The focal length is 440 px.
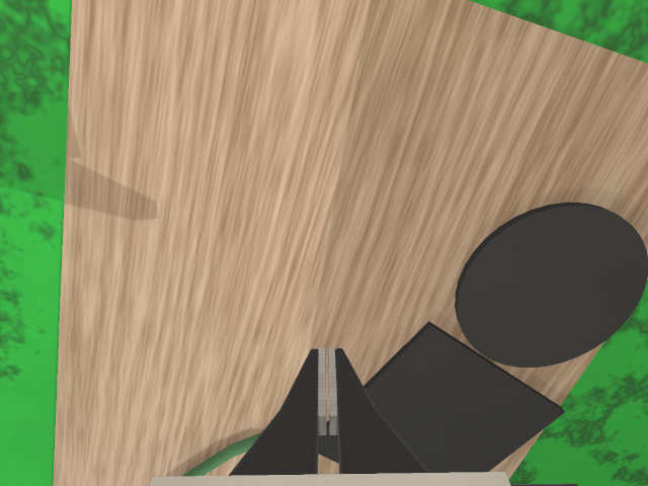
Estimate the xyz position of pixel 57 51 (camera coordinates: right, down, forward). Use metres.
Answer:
(-0.092, -0.066, 0.152)

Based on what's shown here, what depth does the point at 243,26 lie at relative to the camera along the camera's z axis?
150mm

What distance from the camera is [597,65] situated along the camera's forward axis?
16.1cm

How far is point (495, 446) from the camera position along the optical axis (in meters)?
0.244

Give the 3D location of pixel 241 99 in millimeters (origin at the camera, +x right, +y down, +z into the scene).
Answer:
(-30, -52, 161)

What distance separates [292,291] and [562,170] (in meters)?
0.124

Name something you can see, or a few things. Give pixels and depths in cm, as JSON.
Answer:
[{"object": "coaster", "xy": [551, 285], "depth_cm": 19.8}, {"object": "tile", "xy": [453, 405], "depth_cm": 22.9}]

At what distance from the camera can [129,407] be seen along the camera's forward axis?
22.4 cm

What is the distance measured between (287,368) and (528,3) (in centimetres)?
18.1

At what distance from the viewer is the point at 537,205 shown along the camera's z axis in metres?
0.185

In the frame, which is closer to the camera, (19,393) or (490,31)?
(490,31)

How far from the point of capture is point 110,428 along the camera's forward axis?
0.753 ft

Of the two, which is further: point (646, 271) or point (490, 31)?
point (646, 271)

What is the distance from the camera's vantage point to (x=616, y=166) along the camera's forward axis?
7.05 inches

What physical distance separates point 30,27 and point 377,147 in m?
0.126

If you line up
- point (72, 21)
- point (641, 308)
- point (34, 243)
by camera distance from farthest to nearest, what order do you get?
point (641, 308) > point (34, 243) > point (72, 21)

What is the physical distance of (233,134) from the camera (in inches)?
6.54

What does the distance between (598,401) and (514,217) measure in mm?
129
